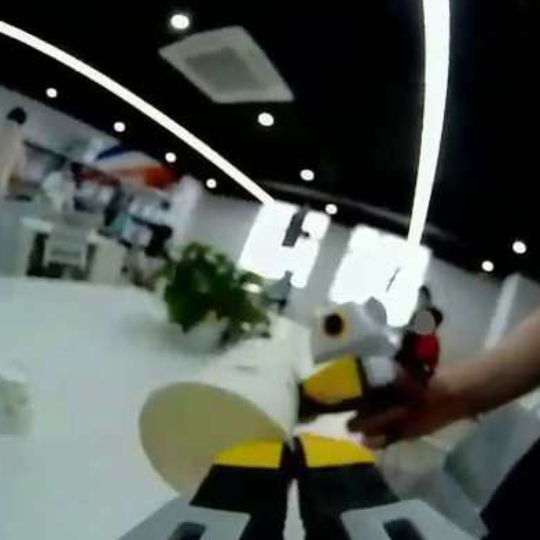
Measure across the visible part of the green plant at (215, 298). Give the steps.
Real size ≈ 33.1 cm
Opposite edges: (201, 243), (226, 342)
Apparent size = √((226 - 201)² + (342 - 243)²) = 102 px
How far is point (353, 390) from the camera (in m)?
0.174
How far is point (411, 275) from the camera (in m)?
5.066
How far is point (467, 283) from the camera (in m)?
4.755
